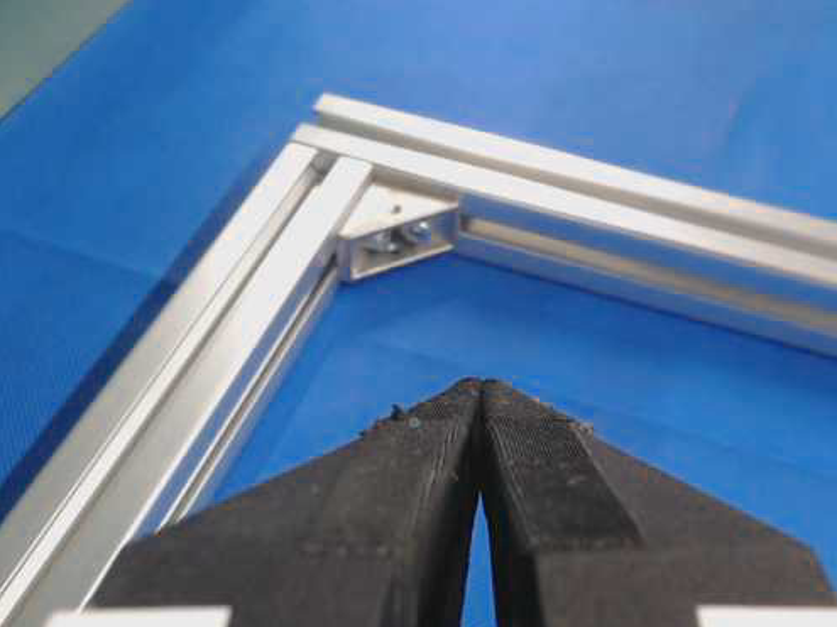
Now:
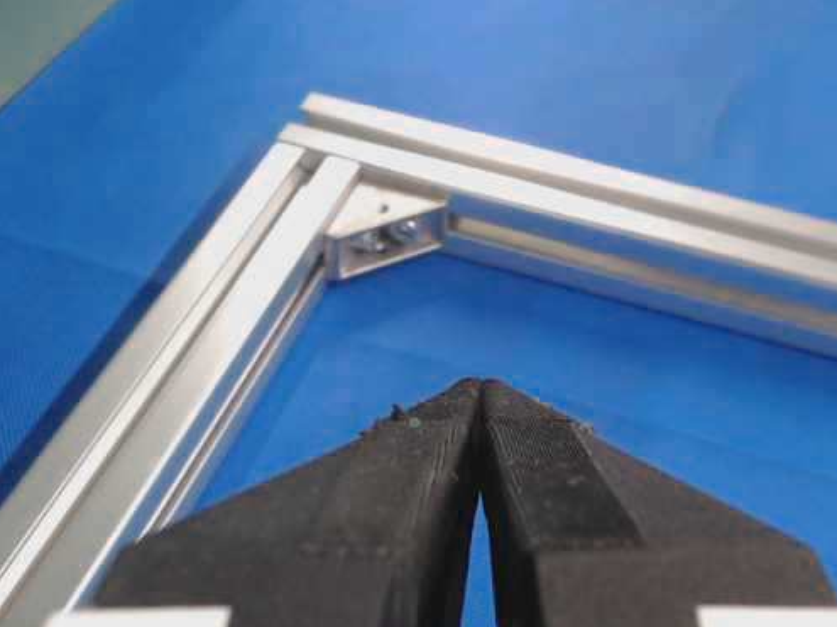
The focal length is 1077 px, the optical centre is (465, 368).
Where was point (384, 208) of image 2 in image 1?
[397, 209]
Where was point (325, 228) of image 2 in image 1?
[338, 229]
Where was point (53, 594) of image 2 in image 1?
[66, 592]
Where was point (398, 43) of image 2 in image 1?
[409, 43]
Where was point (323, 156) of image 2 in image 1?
[336, 156]
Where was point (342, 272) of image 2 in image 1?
[354, 273]
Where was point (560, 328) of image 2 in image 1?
[571, 329]
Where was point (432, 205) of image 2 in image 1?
[444, 206]
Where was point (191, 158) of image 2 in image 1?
[204, 157]
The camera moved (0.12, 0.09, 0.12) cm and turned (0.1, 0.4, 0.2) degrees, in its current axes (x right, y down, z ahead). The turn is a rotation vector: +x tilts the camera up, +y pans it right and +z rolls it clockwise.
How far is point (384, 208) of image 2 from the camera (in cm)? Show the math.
Match in image 1: (397, 209)
Lens distortion: small
Corrected for the turn = (397, 209) rotated by (-0.1, -0.4, -0.2) degrees = (389, 211)
Disparity in x = 389 - 384 = 5 px, too small to triangulate
Depth ~ 33.2 cm
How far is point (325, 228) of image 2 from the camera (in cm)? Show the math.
Match in image 1: (338, 229)
Lens distortion: small
Corrected for the turn = (338, 229) rotated by (-0.1, -0.4, -0.2) degrees = (330, 231)
Disparity in x = 330 - 325 = 5 px, too small to triangulate
Depth ~ 32.0 cm
